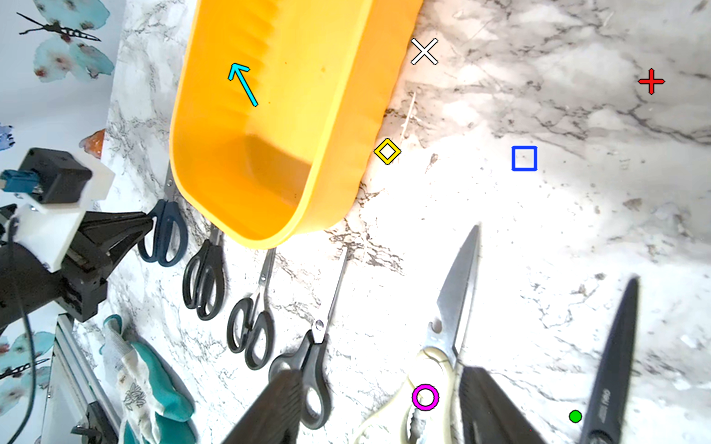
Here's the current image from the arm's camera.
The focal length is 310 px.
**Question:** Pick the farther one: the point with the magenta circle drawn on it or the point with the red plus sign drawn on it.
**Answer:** point with the magenta circle drawn on it

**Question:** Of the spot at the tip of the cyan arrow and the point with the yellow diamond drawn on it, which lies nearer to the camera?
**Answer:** point with the yellow diamond drawn on it

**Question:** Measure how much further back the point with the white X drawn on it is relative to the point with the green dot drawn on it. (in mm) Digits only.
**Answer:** 47

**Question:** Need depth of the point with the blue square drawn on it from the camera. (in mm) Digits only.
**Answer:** 168

